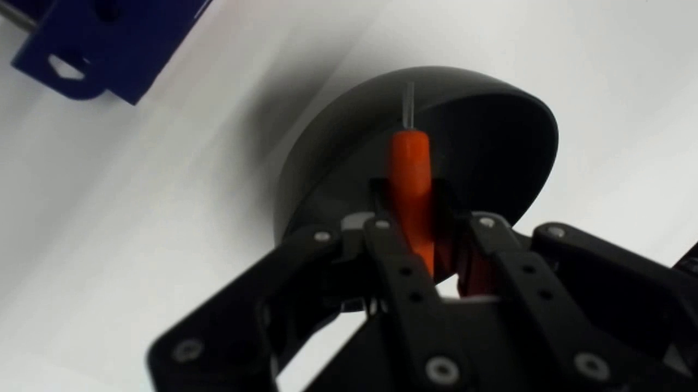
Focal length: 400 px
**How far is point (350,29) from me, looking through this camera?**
Approximately 265 mm

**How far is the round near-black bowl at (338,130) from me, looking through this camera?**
Approximately 195 mm

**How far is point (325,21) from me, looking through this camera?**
Approximately 258 mm

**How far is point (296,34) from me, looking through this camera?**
Approximately 254 mm

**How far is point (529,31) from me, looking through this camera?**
Approximately 312 mm

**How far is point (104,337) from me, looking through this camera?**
Approximately 279 mm

